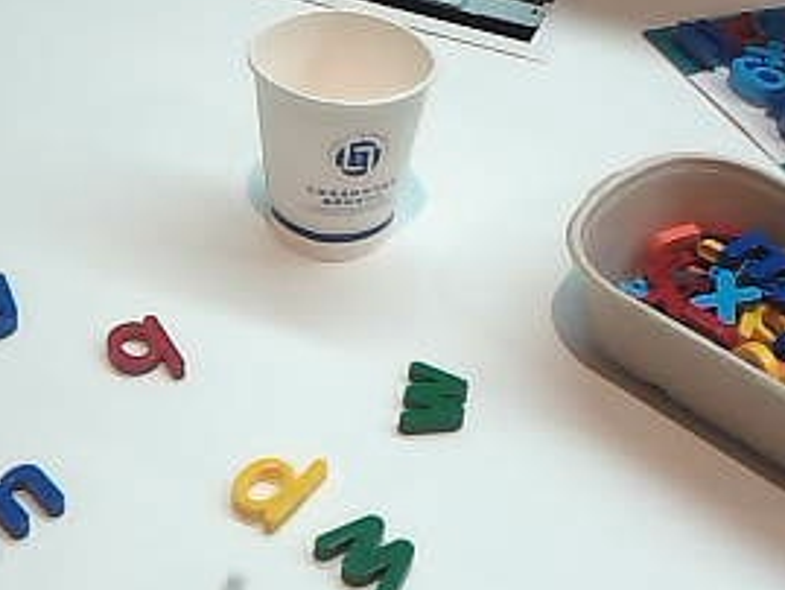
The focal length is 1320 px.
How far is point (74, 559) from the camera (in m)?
0.425
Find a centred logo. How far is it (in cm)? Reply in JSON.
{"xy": [363, 150], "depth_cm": 51.3}
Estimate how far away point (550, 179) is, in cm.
61.1
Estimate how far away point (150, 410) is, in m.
0.478
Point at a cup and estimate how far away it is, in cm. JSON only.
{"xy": [345, 77], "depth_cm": 55.7}
